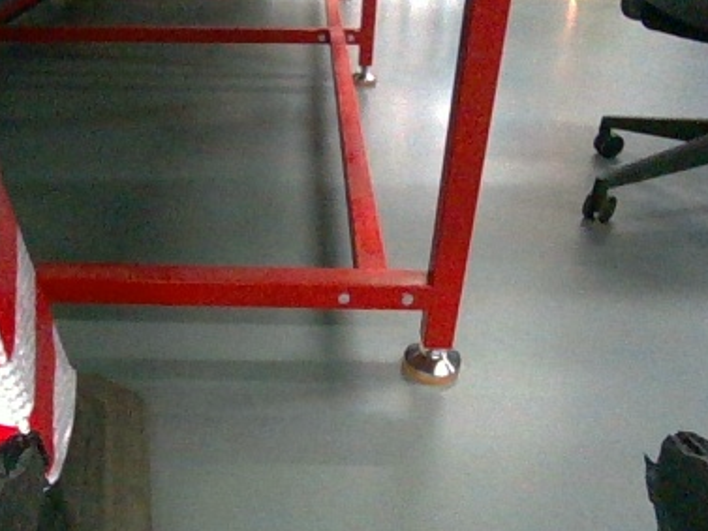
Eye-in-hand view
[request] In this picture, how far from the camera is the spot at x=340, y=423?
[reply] Looks like 94.4 cm.
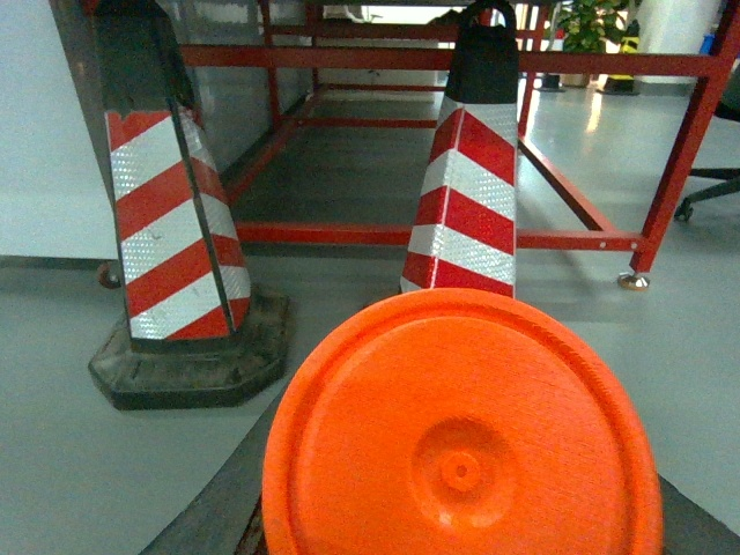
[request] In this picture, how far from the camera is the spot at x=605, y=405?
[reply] Looks like 6.2 cm.
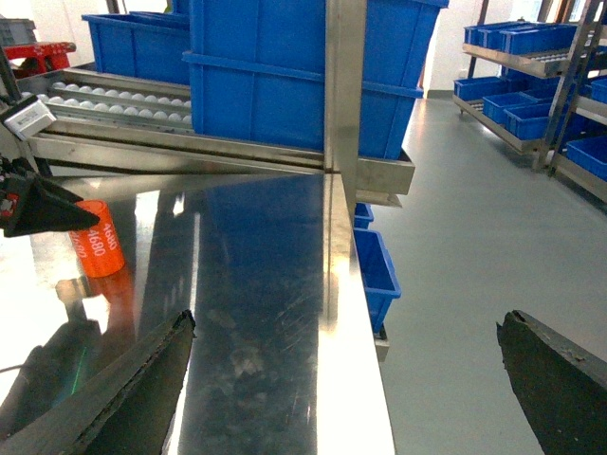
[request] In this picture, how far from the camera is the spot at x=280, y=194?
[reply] Looks like 67.0 cm.
